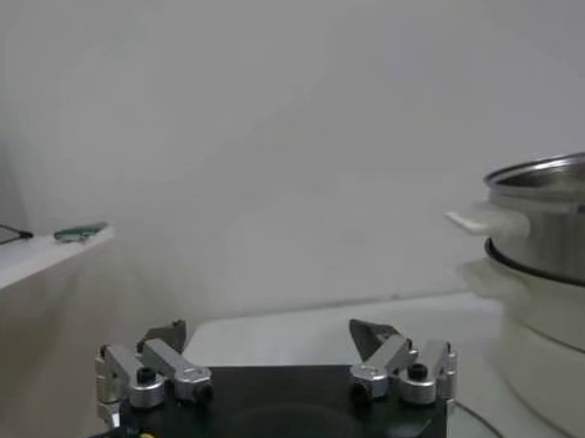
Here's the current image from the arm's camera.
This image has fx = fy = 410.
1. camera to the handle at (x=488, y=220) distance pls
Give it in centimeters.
35.3 cm
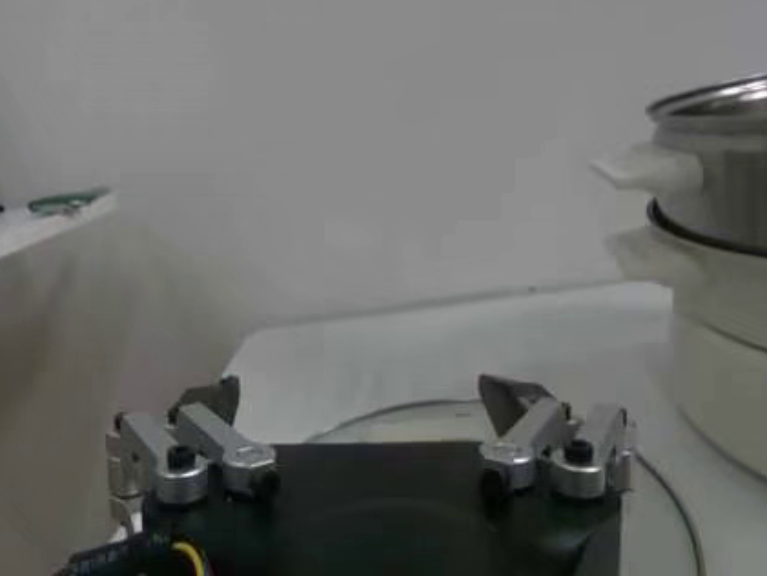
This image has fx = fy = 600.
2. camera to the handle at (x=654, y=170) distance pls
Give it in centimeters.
34.8 cm
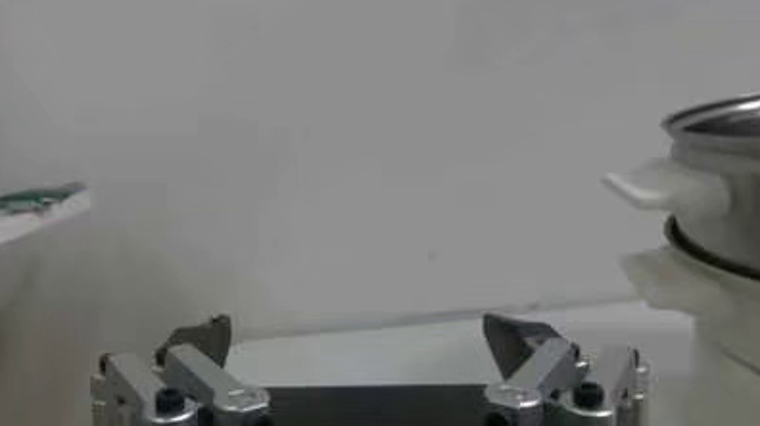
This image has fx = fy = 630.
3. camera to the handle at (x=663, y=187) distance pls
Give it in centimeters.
35.3 cm
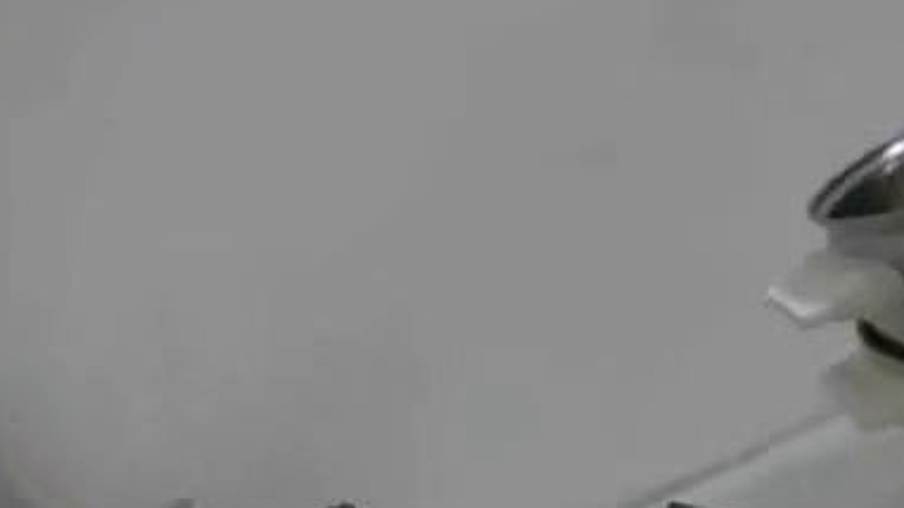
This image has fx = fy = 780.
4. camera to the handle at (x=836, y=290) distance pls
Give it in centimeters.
35.7 cm
